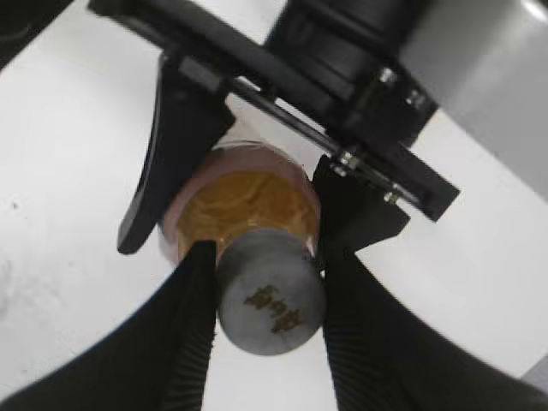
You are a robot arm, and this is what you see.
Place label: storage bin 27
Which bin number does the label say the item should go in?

Bin 27

How much distance separates the camera from the spot at pixel <32, 195>? Measure in cm. Number only.

28.7

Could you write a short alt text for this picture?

A pink and orange container with a grey end sits between black robotic jaws above a pale surface.

Depth order question: does the grey-white cap near <272, 299> come after the spot at pixel <139, 31> going away from the camera? Answer yes or no.

No.

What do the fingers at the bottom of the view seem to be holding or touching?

A round grey cap with brownish markings

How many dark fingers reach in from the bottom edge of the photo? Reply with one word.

Two

the spot at pixel <378, 295> further from lens than the spot at pixel <457, 295>
Answer yes or no.

No.

Is it the case that the spot at pixel <196, 207> is closer to the camera than the spot at pixel <245, 395>? Answer yes or no.

Yes.

